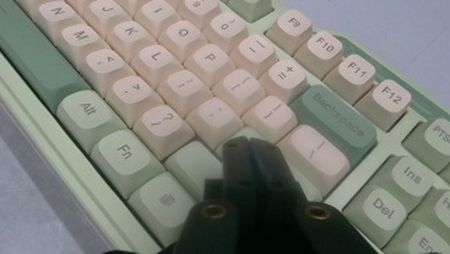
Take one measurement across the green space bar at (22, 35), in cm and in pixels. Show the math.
True size ≈ 1.7 cm
Edge pixels: (3, 52), (34, 26)
Size in pixels = √((34 - 3)² + (52 - 26)²) = 40 px
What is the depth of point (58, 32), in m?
0.132
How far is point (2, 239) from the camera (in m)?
0.112
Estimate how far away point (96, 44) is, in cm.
13.0
